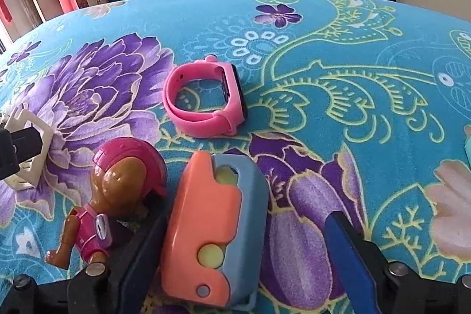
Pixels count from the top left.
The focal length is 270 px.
**Before I do anything, I need to know how wide the orange-and-blue toy at (x=214, y=230) is.
A. 2 centimetres
B. 4 centimetres**
B

**I'm wondering how far the orange-and-blue toy at (x=214, y=230) is from the floral cloth at (x=334, y=89).
A. 8 centimetres
B. 12 centimetres**
B

**Which lies at the greater depth: the orange-and-blue toy at (x=214, y=230) or the floral cloth at (x=334, y=89)?
A. the floral cloth
B. the orange-and-blue toy**
A

